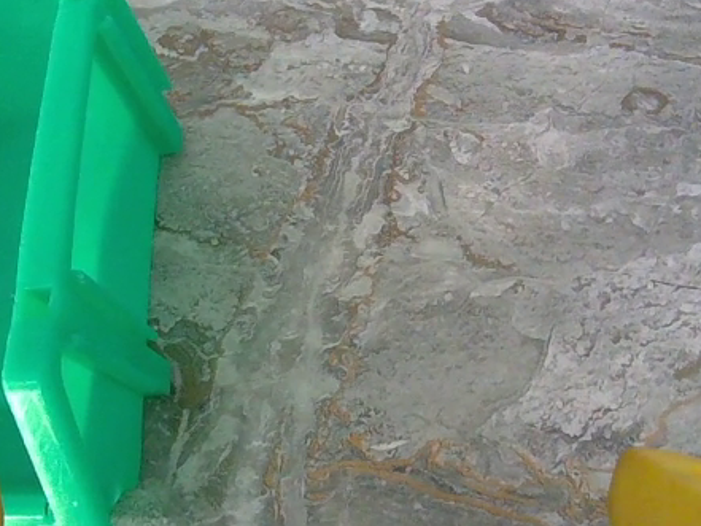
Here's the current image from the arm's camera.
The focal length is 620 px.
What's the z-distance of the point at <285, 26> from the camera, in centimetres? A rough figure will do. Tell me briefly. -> From where the picture was taken, the point at <285, 26> is about 25 centimetres away.
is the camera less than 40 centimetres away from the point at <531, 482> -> yes
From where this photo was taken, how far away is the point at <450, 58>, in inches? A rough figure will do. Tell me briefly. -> The distance between the lens and the point at <450, 58> is 9 inches.
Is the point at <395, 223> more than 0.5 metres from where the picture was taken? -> no
